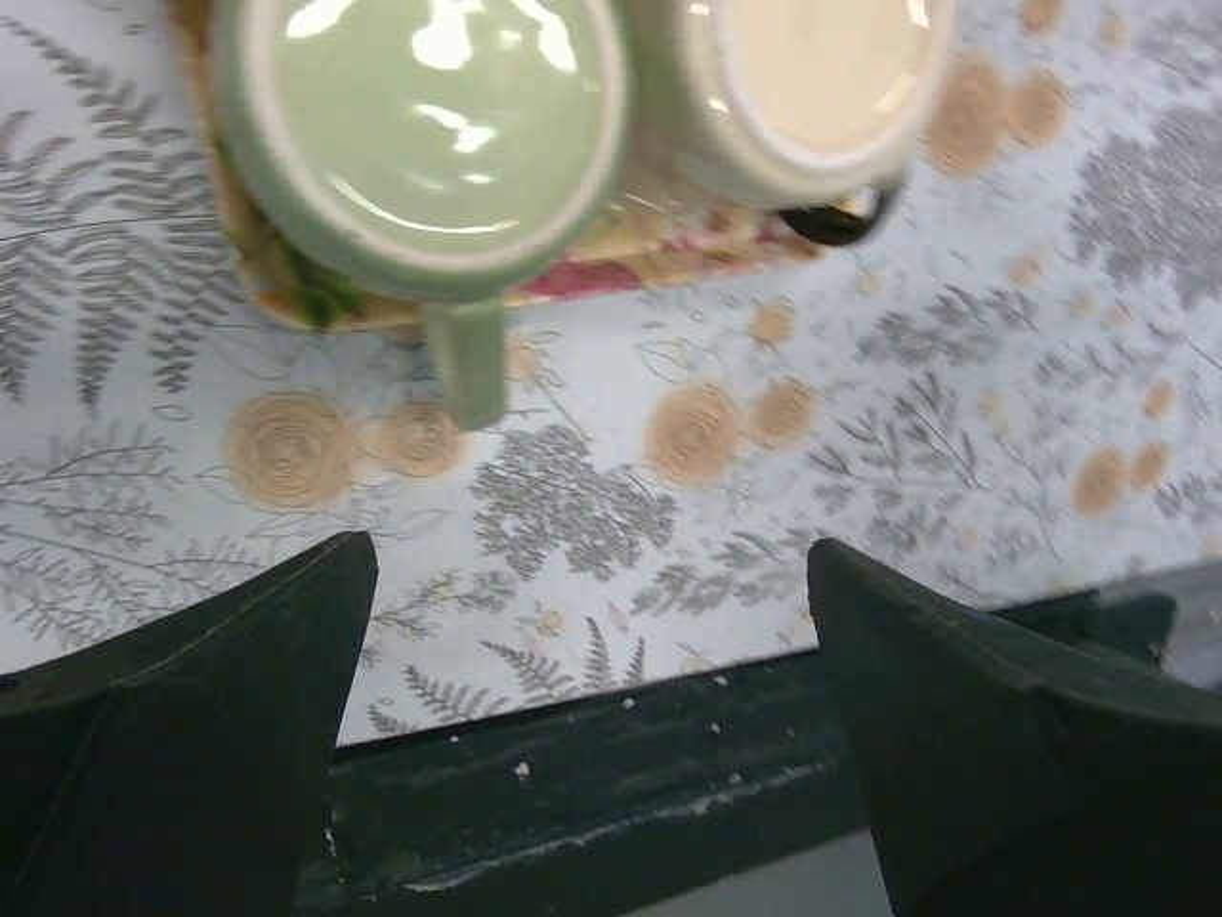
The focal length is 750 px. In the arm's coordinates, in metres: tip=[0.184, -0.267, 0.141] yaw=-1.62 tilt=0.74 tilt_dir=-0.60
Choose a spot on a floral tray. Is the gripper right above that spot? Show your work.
Floral tray: at (663, 234)
Where the gripper would land: (437, 432)
Error right in the image ≈ 0.081 m
Error up in the image ≈ 0.066 m
Image right, in the arm's axes = (cos(yaw), sin(yaw)) = (cos(-1.62), sin(-1.62)) = (-0.049, -0.999)
Image up, in the arm's axes = (-sin(yaw), cos(yaw)) = (0.999, -0.049)
Move = error right × image right + error up × image up = 0.081 × (-0.049, -0.999) + 0.066 × (0.999, -0.049) = (0.062, -0.084) m
New position = tip + move = (0.184, -0.267) + (0.062, -0.084) = (0.246, -0.351) m
Distance to move = √(0.062² + (-0.084)²) = 0.104 m
Lined up (within 0.02 m)? 0.104 ≥ 0.02, so no
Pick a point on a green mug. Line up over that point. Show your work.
Green mug: at (430, 148)
Where the gripper would land: (437, 432)
Error right in the image ≈ -0.021 m
Error up in the image ≈ 0.077 m
Image right, in the arm's axes = (cos(yaw), sin(yaw)) = (cos(-1.62), sin(-1.62)) = (-0.049, -0.999)
Image up, in the arm's axes = (-sin(yaw), cos(yaw)) = (0.999, -0.049)
Move = error right × image right + error up × image up = -0.021 × (-0.049, -0.999) + 0.077 × (0.999, -0.049) = (0.078, 0.017) m
New position = tip + move = (0.184, -0.267) + (0.078, 0.017) = (0.262, -0.250) m
Distance to move = √(0.078² + 0.017²) = 0.080 m
Lined up to begin with (within 0.02 m)? 0.080 ≥ 0.02, so no
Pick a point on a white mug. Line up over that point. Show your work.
White mug: at (787, 106)
Where the gripper would land: (437, 432)
Error right in the image ≈ 0.064 m
Error up in the image ≈ 0.092 m
Image right, in the arm's axes = (cos(yaw), sin(yaw)) = (cos(-1.62), sin(-1.62)) = (-0.049, -0.999)
Image up, in the arm's axes = (-sin(yaw), cos(yaw)) = (0.999, -0.049)
Move = error right × image right + error up × image up = 0.064 × (-0.049, -0.999) + 0.092 × (0.999, -0.049) = (0.089, -0.068) m
New position = tip + move = (0.184, -0.267) + (0.089, -0.068) = (0.273, -0.335) m
Distance to move = √(0.089² + (-0.068)²) = 0.112 m
Lined up to begin with (within 0.02 m)? 0.112 ≥ 0.02, so no
